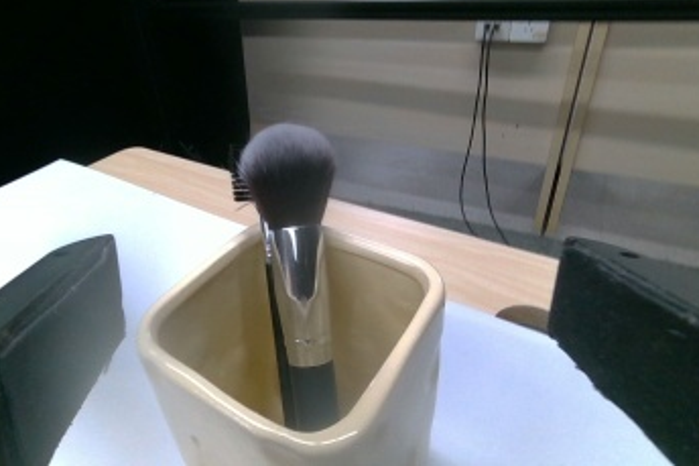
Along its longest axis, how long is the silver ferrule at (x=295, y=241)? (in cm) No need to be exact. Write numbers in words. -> five centimetres
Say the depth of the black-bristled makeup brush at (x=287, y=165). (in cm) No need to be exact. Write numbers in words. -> fifteen centimetres
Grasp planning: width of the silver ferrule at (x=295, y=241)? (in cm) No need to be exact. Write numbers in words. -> two centimetres
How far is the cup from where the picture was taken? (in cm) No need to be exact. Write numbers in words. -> seventeen centimetres
